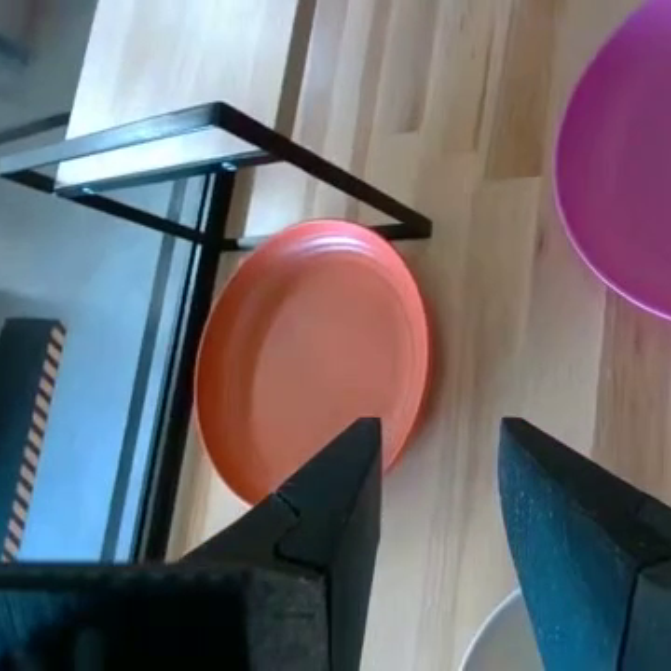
Q: whats the distance to the orange-red plate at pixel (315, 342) from the gripper fingers
Report lengths in mm. Digits only.
A: 324
